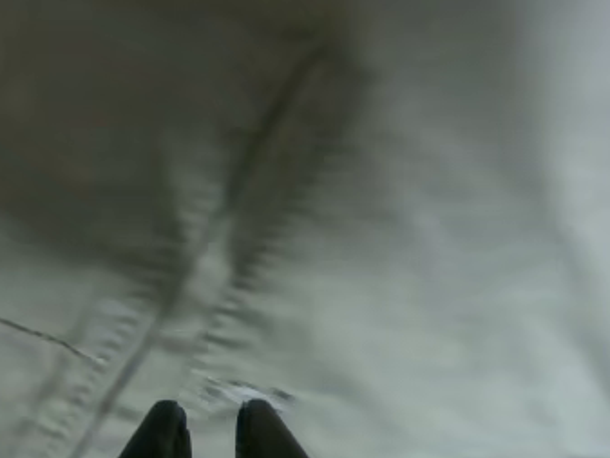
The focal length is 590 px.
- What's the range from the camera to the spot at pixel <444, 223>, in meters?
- 0.147 meters
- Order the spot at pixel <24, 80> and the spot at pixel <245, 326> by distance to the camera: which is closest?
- The spot at pixel <24, 80>
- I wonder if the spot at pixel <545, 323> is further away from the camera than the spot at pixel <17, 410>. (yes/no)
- Yes
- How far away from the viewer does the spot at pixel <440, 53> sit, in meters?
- 0.129 meters
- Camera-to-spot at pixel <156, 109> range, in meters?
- 0.113 meters
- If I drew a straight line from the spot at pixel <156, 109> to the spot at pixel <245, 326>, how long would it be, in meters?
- 0.056 meters
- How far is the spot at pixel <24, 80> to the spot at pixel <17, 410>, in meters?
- 0.076 meters
